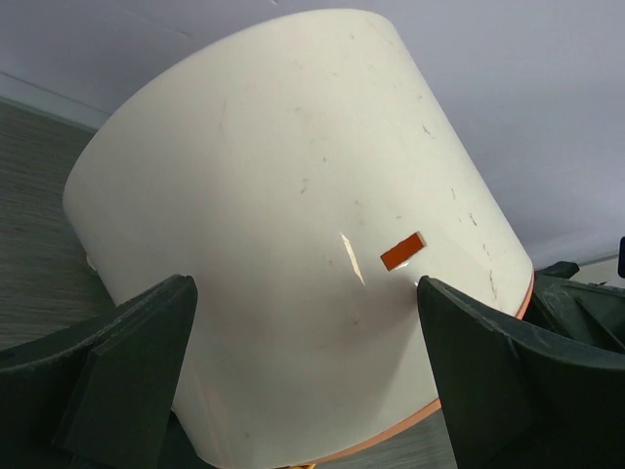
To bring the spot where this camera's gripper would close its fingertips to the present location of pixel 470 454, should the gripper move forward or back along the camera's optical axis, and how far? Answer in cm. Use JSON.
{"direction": "back", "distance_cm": 4.9}

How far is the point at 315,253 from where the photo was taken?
14.7cm

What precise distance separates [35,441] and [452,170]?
0.162 meters

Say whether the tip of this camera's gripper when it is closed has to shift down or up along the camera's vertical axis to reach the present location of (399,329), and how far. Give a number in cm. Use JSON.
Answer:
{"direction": "down", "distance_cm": 1.8}

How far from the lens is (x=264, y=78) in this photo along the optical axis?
145 mm

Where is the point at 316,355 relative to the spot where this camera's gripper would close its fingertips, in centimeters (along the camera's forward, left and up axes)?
(0.1, -0.5, -2.8)

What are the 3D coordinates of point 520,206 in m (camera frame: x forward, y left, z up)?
(0.618, -0.336, 0.049)

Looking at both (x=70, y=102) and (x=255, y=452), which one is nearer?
(x=255, y=452)

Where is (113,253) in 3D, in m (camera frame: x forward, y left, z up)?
(0.163, 0.085, -0.007)

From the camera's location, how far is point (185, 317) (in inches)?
5.40

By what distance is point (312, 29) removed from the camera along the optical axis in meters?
0.150

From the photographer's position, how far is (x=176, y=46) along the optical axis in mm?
303

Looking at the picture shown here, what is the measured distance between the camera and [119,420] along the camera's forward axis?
91mm

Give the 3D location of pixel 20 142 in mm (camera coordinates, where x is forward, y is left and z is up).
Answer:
(291, 224, 72)

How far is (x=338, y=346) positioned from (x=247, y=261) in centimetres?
4.8

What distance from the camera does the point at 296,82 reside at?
0.480ft

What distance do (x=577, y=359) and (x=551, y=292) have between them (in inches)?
9.61

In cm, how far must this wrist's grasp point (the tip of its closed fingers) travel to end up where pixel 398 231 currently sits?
4.2

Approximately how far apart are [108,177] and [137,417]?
0.321 feet

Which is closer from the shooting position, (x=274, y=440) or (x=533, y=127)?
(x=274, y=440)

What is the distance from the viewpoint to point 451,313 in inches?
4.43

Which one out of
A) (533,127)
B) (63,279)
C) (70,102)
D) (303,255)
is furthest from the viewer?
(533,127)

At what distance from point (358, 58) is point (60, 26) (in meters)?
0.253

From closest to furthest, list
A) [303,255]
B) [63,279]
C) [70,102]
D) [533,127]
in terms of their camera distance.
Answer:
[303,255]
[63,279]
[70,102]
[533,127]

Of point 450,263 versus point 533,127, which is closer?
point 450,263

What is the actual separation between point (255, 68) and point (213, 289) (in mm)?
87

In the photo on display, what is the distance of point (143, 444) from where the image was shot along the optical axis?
103 millimetres
